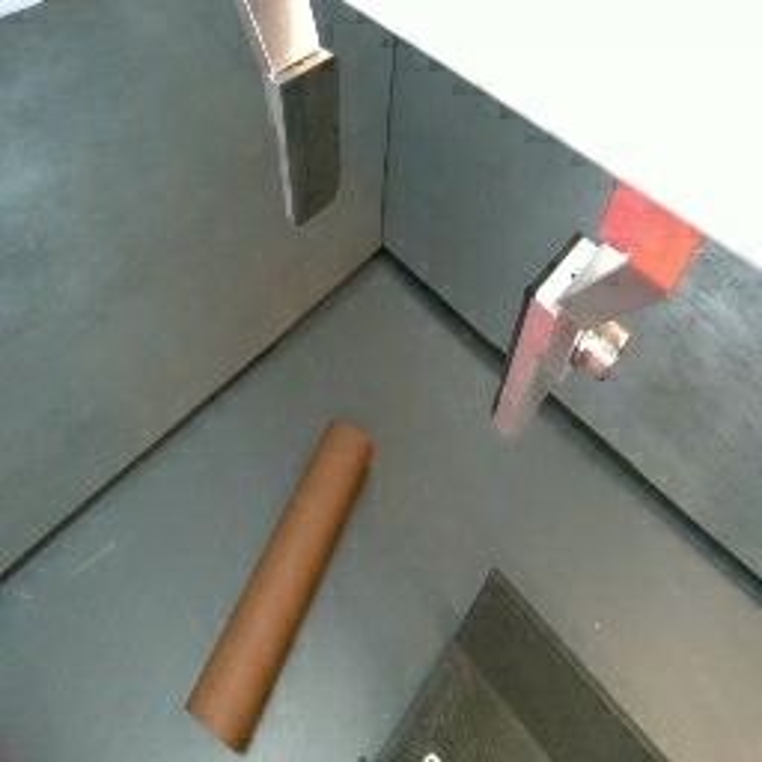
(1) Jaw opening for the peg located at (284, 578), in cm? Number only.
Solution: 3.4
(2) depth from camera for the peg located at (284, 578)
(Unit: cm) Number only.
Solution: 26.1
